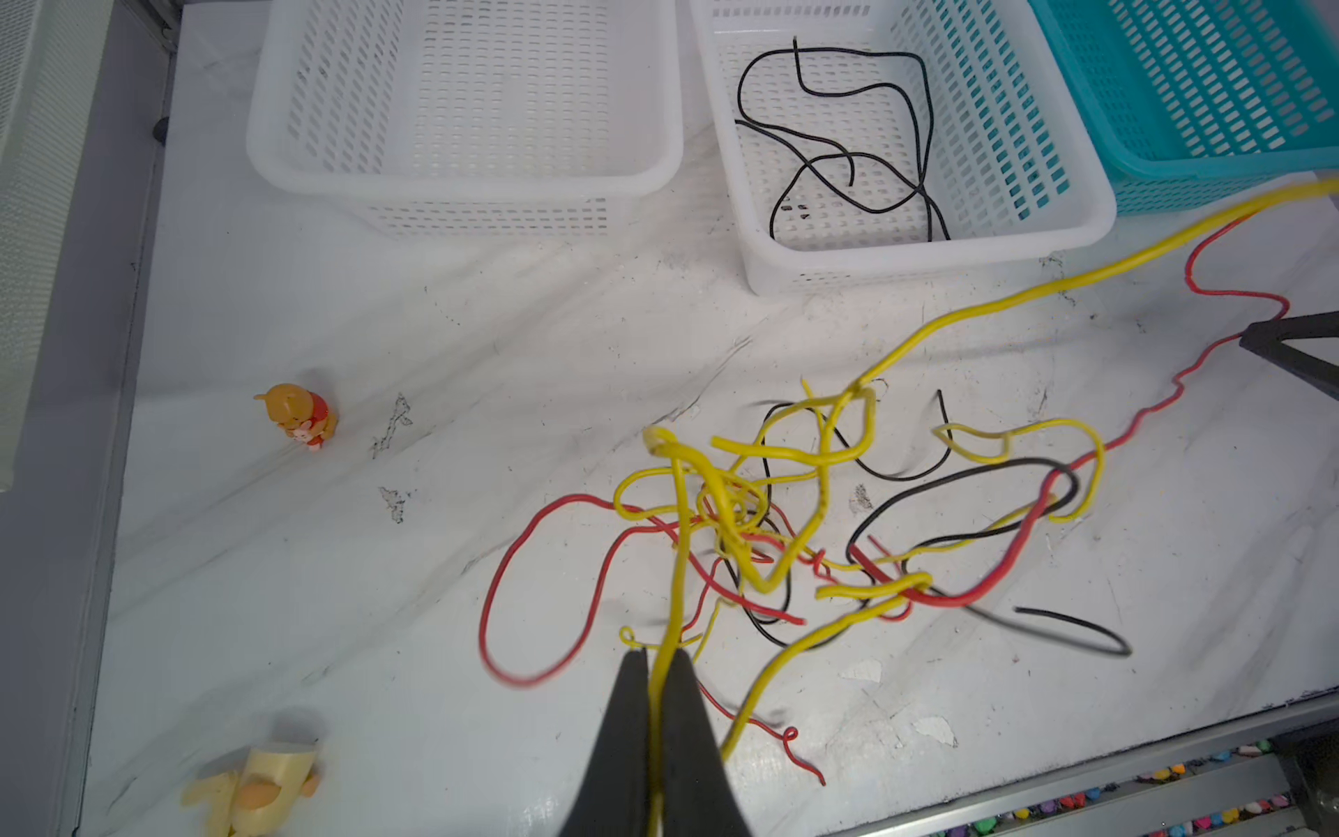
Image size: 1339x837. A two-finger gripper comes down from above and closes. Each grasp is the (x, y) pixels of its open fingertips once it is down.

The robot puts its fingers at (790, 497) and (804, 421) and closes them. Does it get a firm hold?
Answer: Yes

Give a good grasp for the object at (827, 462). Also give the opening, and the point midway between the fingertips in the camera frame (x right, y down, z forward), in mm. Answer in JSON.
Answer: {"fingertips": [[771, 478], [776, 436]], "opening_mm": 30, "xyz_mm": [85, 31, 346]}

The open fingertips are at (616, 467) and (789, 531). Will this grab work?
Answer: Yes

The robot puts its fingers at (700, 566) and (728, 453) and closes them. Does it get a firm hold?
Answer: Yes

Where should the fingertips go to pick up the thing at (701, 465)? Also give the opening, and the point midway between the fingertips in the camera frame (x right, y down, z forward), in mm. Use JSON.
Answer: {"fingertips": [[701, 542], [750, 525]], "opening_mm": 26, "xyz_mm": [33, 54, 227]}

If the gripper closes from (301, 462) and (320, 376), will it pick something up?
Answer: Yes

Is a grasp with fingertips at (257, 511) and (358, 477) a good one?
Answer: No

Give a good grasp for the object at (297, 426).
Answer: [[282, 455], [332, 383]]

